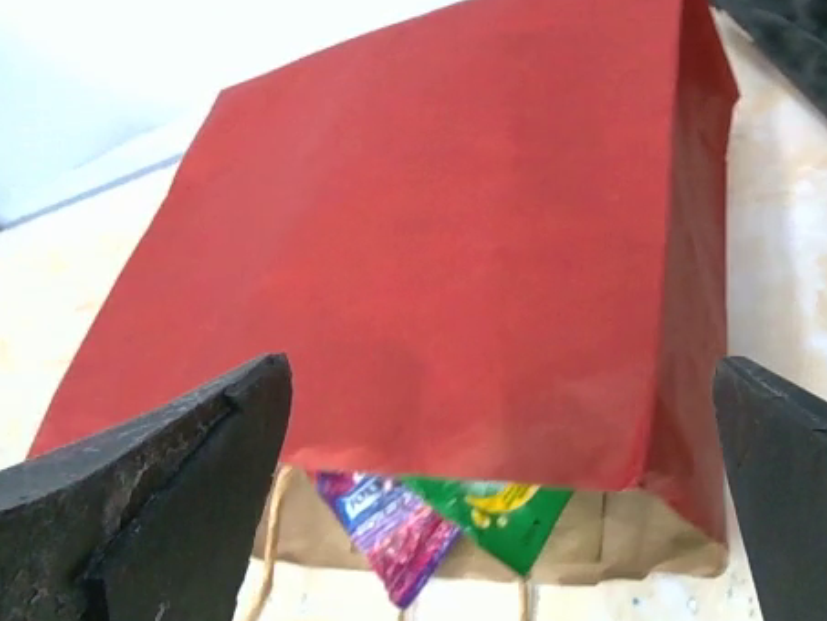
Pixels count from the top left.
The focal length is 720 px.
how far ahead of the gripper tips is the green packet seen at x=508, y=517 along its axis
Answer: The approach depth from the fingertips to the green packet seen at x=508, y=517 is about 3.6 centimeters.
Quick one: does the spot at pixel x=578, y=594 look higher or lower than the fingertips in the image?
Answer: In the image, the spot at pixel x=578, y=594 appears lower than the fingertips.
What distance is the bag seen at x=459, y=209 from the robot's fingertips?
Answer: The gap between the jaw tips and the bag seen at x=459, y=209 is about 15.7 centimeters.
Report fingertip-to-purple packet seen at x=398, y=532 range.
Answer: From the end effector fingertips to the purple packet seen at x=398, y=532 it is 24.1 centimeters.
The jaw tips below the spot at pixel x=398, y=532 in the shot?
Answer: No.
